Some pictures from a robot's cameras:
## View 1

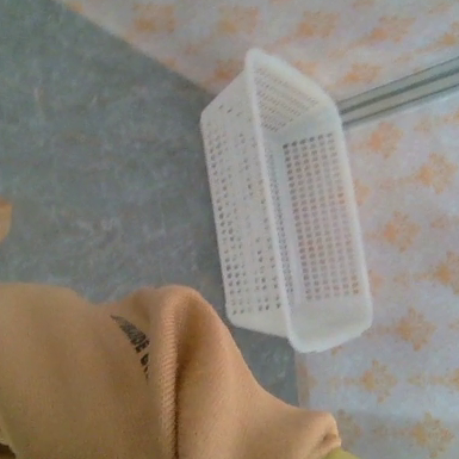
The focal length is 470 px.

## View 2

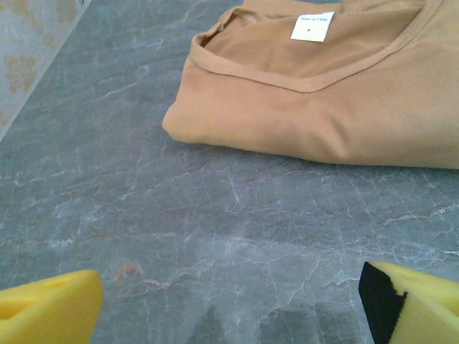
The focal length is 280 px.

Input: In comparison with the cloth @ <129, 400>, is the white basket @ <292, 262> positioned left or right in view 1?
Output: right
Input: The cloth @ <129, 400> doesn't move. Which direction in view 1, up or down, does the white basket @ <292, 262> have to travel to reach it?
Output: down
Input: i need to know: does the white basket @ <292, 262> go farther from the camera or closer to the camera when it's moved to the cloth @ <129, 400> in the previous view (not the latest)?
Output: closer
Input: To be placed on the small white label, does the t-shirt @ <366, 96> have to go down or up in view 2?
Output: up
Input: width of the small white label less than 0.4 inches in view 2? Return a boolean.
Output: false
